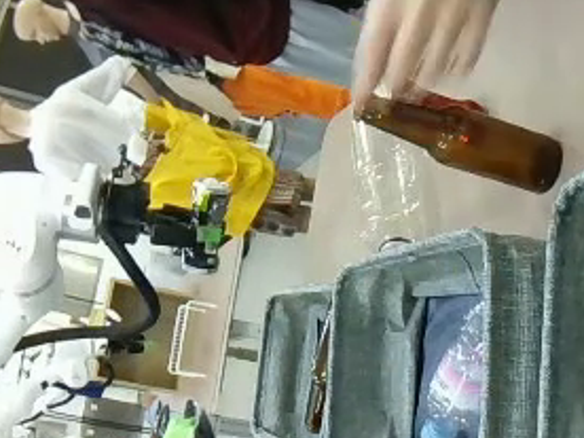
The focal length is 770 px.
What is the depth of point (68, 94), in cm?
264.7
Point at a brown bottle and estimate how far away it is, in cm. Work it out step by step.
Pixel: (475, 142)
Opposite edges: (365, 106), (559, 171)
Size in the image = sqrt((559 - 365)^2 + (171 - 106)^2) = 205 px
Actual size ≈ 18.6 cm
Depth = focal length * actual size / size in the image = 770 * 18.6 / 205 = 69.9 cm
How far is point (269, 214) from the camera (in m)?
2.811
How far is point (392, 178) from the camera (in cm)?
103.5
